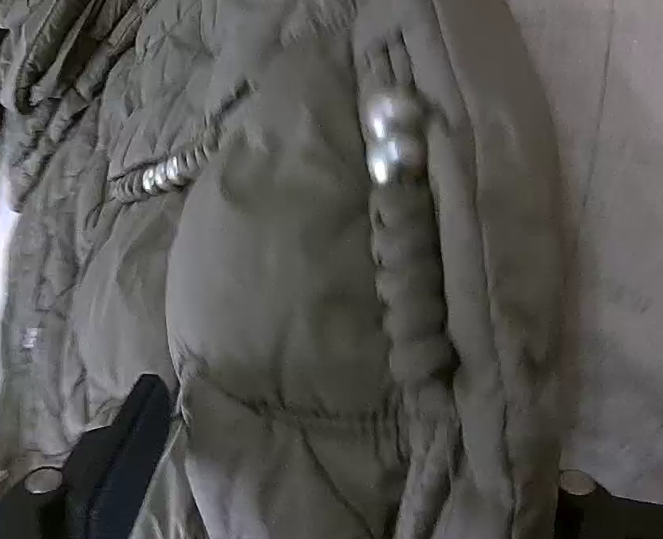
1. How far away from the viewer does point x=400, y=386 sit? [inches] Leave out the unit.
4.0
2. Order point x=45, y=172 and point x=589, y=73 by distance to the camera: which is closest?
point x=589, y=73
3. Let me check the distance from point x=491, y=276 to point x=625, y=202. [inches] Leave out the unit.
1.7
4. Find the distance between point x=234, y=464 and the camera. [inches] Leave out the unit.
4.2
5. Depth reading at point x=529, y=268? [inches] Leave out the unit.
3.8
